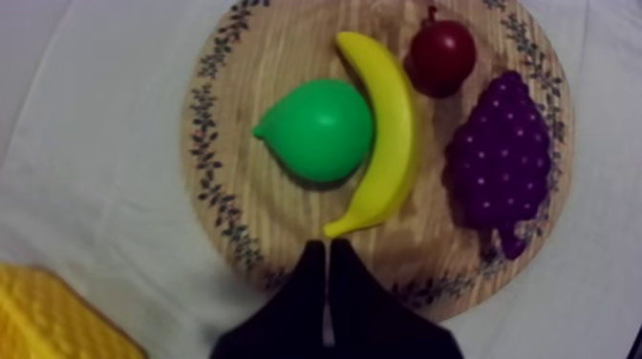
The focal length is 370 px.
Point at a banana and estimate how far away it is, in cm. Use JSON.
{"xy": [386, 183], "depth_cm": 25.1}
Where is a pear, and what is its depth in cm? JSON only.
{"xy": [315, 130], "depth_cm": 23.3}
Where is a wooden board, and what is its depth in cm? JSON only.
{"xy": [268, 50], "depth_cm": 30.2}
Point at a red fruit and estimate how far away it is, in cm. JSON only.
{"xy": [439, 61], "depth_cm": 24.3}
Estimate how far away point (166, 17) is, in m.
0.327
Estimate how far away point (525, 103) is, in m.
0.228
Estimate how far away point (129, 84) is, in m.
0.324
